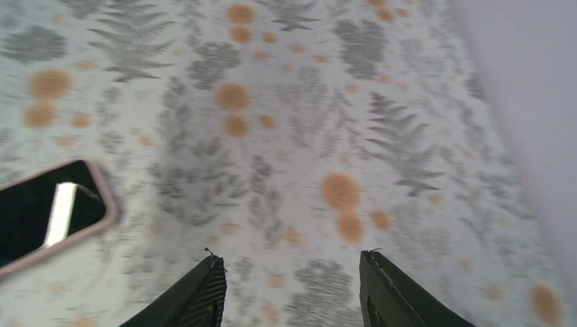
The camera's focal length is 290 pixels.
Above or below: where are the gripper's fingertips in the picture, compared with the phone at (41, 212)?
below
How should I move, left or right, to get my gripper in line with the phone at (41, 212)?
left
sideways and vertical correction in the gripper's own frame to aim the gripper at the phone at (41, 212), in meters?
left 0.225 m; down 0.075 m
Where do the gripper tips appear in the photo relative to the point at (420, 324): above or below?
above
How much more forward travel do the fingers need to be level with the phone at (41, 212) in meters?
0.136 m
